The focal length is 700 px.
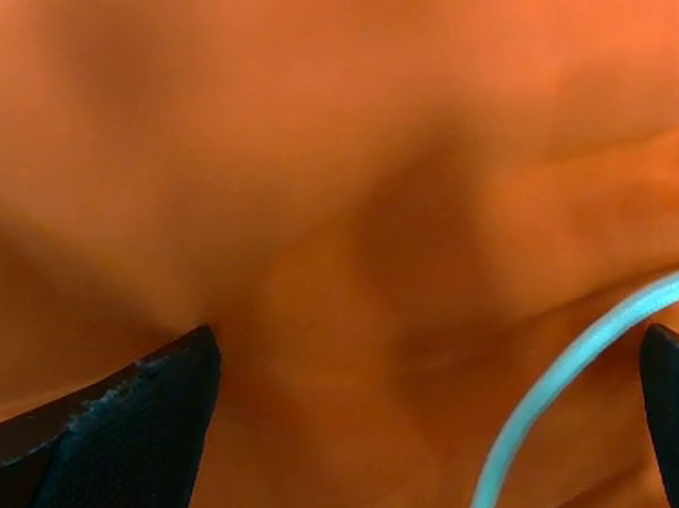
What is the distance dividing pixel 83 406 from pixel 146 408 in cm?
1.4

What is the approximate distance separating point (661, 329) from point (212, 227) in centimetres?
9.3

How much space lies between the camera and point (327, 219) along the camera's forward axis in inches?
5.73

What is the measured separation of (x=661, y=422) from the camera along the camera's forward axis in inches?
5.12

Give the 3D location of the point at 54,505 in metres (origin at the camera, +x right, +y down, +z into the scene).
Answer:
(-0.035, 0.031, 0.092)

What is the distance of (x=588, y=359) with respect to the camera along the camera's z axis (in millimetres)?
141

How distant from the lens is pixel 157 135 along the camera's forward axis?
13.7cm

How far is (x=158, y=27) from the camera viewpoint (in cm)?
13.4

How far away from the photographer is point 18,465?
8.6 cm

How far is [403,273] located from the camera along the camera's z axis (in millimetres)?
147

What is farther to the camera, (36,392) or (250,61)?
(36,392)

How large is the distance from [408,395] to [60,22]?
10.1 centimetres

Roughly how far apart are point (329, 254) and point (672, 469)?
0.080 m

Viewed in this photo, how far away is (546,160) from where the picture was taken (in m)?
0.138

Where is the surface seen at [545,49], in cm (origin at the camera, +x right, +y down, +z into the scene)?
(3.9, -3.9, 13.0)

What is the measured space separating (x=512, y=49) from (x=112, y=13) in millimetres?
75

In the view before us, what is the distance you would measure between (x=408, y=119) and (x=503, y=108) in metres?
0.019

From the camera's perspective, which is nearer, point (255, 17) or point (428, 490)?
point (255, 17)

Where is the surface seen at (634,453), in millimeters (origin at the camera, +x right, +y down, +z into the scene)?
(65, 44, 147)

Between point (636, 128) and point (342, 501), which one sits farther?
point (342, 501)

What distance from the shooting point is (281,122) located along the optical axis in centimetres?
13.6
